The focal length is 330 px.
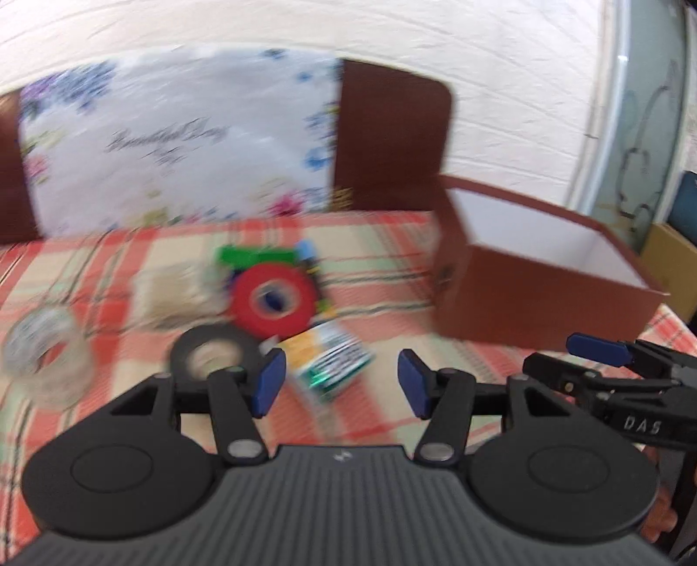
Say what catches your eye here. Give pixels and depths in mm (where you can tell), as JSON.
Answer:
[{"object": "red tape roll", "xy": [272, 301], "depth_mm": 266}, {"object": "clear tape roll", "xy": [44, 357]}, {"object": "battery pack", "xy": [331, 360], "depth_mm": 219}, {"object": "open brown box", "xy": [545, 301], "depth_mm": 247}, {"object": "cardboard box", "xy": [670, 264]}, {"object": "black tape roll", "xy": [208, 355], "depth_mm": 223}]

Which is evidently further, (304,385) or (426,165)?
(426,165)

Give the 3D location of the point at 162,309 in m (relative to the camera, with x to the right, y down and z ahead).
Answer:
(-0.149, 0.024, 0.245)

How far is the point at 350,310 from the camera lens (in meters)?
0.307

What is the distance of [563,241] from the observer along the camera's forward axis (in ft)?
1.276

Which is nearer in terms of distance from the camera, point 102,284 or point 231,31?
point 102,284

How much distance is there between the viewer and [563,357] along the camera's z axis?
0.279m

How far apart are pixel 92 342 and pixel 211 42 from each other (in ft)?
1.257

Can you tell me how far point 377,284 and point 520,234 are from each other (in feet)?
0.733

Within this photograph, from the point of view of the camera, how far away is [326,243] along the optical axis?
39.9 cm

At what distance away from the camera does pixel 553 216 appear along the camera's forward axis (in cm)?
37.2

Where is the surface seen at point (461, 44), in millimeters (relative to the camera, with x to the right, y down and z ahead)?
(205, -396, 410)

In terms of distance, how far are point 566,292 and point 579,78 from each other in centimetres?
66.1

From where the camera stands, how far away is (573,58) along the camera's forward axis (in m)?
0.460

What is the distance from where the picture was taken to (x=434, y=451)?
0.060 meters

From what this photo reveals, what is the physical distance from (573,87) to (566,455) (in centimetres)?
83.2

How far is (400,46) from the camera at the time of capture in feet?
1.291

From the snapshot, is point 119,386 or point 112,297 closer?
point 119,386
